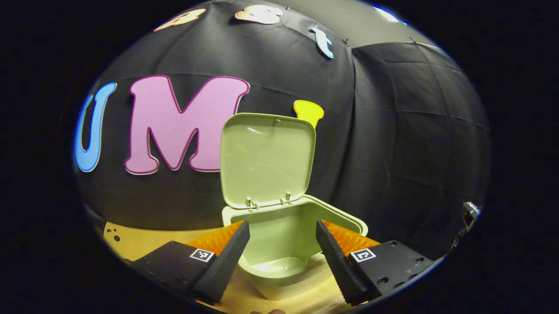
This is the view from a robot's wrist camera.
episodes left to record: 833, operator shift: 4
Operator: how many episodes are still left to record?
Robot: There are 833 episodes left to record.
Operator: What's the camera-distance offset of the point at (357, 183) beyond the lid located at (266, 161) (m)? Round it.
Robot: 0.35m.
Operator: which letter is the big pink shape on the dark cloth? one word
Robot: M
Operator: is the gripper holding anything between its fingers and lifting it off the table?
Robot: No, nothing lifted.
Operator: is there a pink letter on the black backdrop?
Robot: Yes, there's a big pink letter on it.
